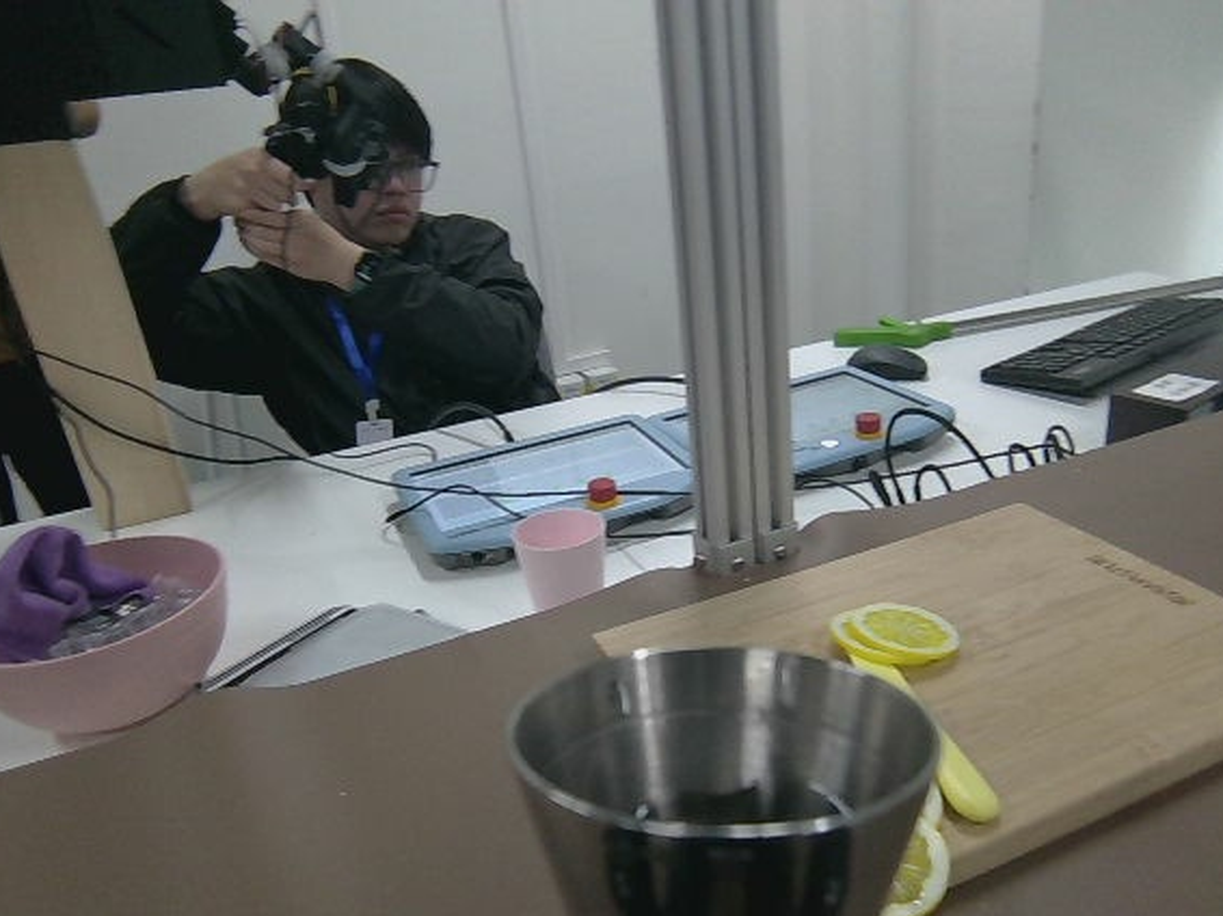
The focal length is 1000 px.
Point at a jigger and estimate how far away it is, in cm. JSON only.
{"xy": [670, 847], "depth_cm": 19.3}
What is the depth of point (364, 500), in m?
1.12
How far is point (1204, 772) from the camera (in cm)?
46.8
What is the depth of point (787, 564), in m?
0.67
